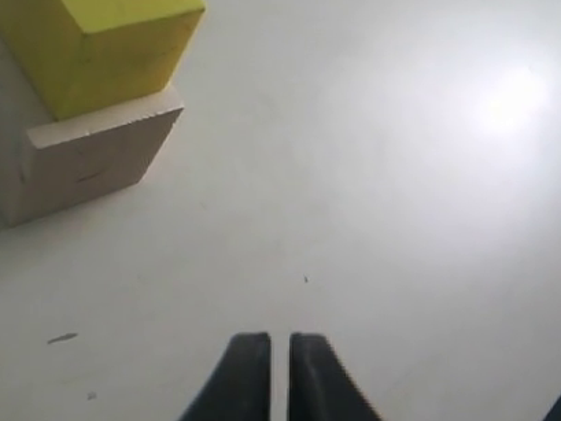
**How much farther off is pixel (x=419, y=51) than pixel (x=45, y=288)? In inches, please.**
9.4 inches

